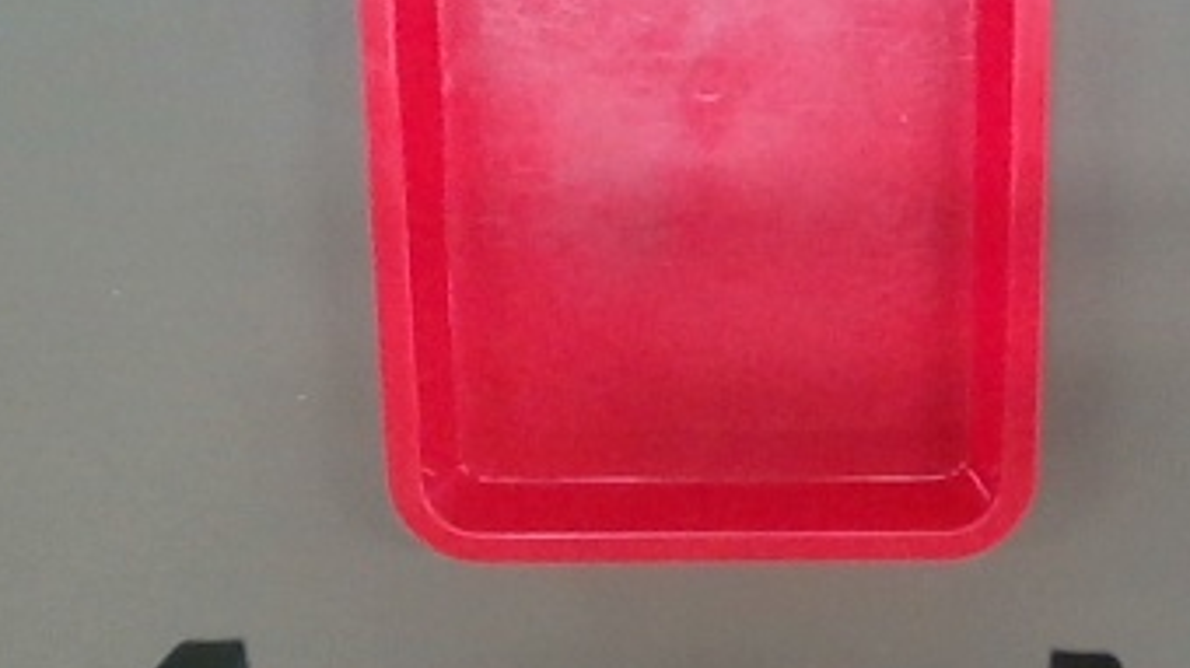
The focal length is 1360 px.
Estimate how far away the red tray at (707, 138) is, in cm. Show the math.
Physical size ≈ 26.1 cm
Opposite edges: (372, 138), (1044, 138)
Size in pixels = 1044 − 372 = 672 px
Depth = focal length × physical size ÷ size in pixels = 1360 × 26.1 ÷ 672 = 52.8 cm
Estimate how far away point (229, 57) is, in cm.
55.2
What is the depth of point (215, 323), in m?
0.572
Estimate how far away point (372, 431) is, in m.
0.579
